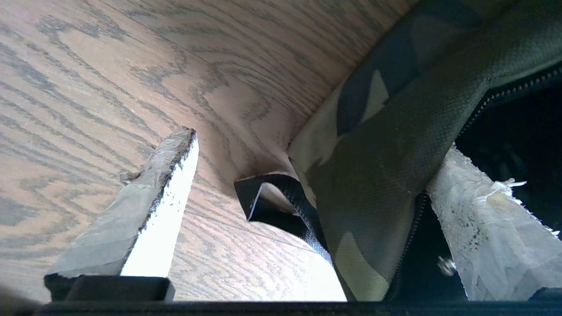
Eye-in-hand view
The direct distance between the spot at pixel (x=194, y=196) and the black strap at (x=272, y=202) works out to 67mm.
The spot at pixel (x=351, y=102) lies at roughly 185mm from the camera.
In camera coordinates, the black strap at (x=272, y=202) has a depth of 254mm.
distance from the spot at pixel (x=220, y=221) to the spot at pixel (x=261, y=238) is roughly 48mm
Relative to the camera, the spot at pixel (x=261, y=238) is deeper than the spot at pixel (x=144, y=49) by 122mm.
